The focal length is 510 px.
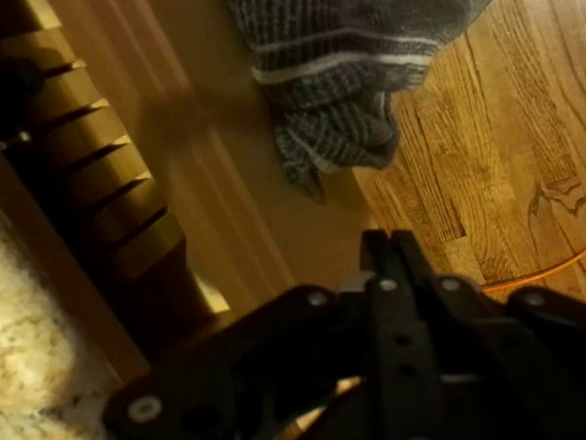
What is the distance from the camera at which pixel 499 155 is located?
977mm

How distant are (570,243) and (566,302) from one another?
102.1 centimetres

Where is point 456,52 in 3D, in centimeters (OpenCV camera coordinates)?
(29.5, -30.3, 92.0)

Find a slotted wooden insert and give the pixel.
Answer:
(94,154)

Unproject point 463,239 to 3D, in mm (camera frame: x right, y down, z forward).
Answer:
(361, 40, 1074)

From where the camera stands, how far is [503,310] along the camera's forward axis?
4.73 inches

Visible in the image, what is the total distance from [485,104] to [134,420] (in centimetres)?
97.5

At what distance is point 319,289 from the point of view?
123 mm

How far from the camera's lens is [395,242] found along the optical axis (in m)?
0.157

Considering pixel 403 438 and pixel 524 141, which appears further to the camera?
pixel 524 141

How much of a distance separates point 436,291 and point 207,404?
0.209 feet

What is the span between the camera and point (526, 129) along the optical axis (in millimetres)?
943

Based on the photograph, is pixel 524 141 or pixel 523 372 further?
pixel 524 141

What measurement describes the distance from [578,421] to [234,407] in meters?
0.054

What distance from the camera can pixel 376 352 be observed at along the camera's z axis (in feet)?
0.310

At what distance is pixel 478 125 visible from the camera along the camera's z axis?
965mm

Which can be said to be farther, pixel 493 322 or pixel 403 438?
pixel 493 322

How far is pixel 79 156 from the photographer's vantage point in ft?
0.803
